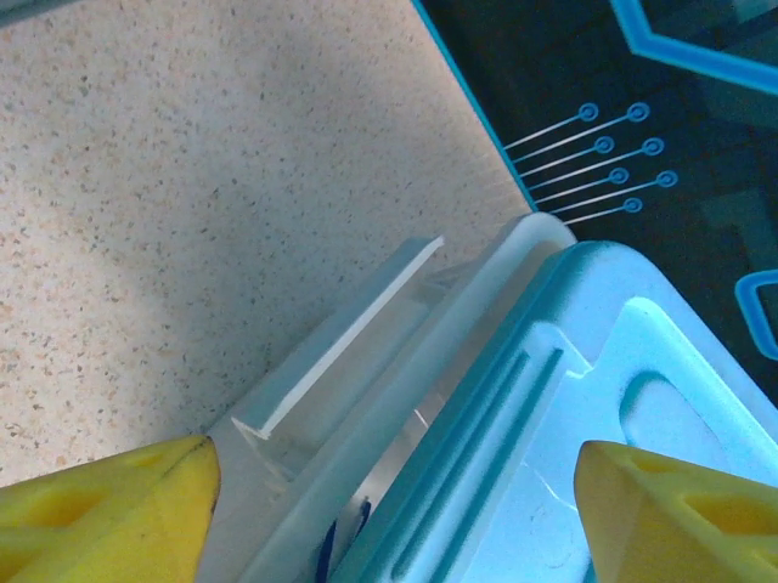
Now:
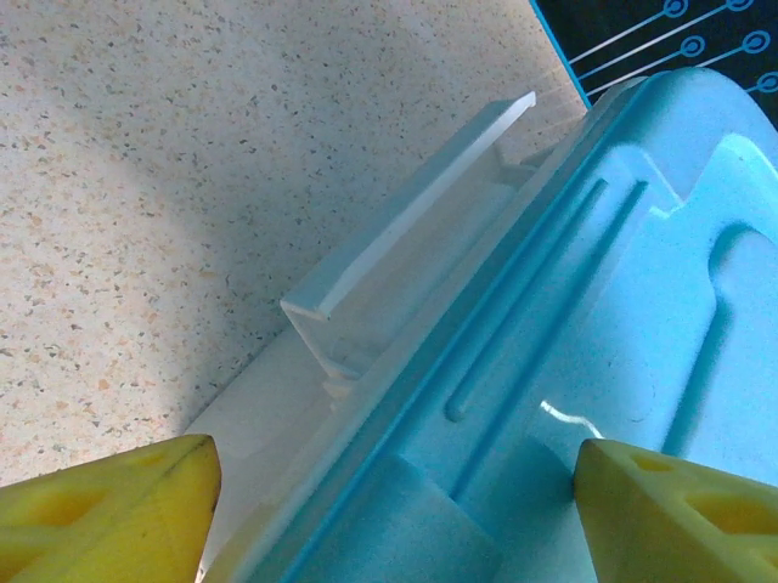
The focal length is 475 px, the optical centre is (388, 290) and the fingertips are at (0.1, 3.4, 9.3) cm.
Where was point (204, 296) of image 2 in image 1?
[162, 373]
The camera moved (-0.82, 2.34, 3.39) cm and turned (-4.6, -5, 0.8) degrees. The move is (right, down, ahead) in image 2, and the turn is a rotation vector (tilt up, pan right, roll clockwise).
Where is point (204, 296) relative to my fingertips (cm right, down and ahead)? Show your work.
Match in image 1: (162, 373)
Lens distortion: small
With the camera's turn undone = (162, 373) rotated by (4.6, 5, -0.8) degrees = (214, 335)
Parallax in y = 335 - 296 = 39 px
Pixels from centre = 335 - 290 = 45 px
Depth = (focal length · move down - pixels from centre · move ahead) / parallax = (475 · 2.34 - 45 · 3.39) / 39 = (1111.5 - 152.55) / 39 = 958.95 / 39 = 24.6 cm
Right of the camera = (x - centre x) · depth / focal length = (204 - 388) · 24.6 / 475 = -9.5 cm
Down from the camera = (y - centre y) · depth / focal length = (296 - 290) · 24.6 / 475 = 0.3 cm
Offset = (right, down, depth) - fingertips = (-9.5, 0.3, 24.6) - (0.1, 3.4, 9.3) = (-9.6, -3.1, 15.3) cm
Between the fingers? no
